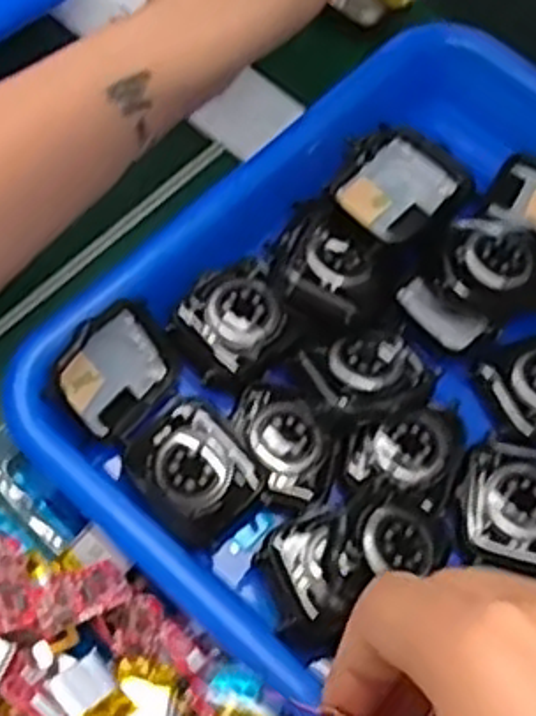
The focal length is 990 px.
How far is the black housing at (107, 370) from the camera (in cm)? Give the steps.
Edge pixels: (67, 407), (156, 330)
Real size ≈ 3.9 cm
Apparent size = √((156 − 67)² + (407 − 330)²) = 118 px
Depth = focal length × real size / apparent size = 990 × 3.9 / 118 = 32.7 cm
